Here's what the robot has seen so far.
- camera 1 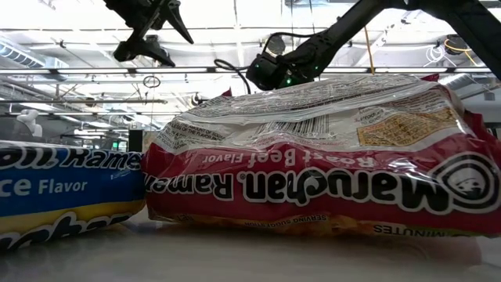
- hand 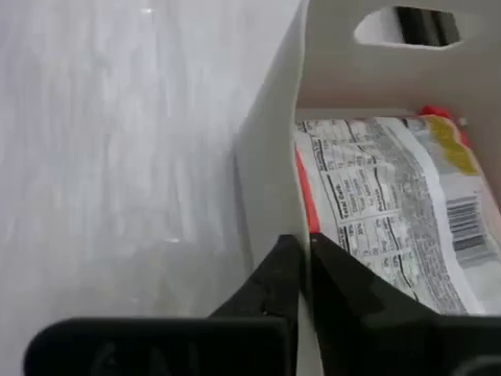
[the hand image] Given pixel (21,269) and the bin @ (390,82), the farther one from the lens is the bin @ (390,82).
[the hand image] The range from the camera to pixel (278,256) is 8 centimeters.
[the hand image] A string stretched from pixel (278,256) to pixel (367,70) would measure 11 centimeters.
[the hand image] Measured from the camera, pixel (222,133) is 17 centimeters away.
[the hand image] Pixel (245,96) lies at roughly 18 centimeters from the camera.
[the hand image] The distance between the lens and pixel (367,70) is 15 centimeters.
